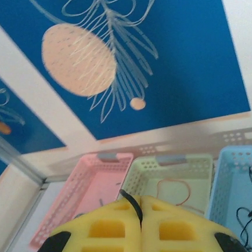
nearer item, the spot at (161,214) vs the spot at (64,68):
The spot at (161,214)
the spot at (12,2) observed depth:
17.3 inches
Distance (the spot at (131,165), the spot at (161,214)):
20.4 inches
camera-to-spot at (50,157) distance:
32.4 inches
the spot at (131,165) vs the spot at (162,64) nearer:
The spot at (162,64)
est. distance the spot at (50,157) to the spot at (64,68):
16.2 inches
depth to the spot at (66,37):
18.0 inches
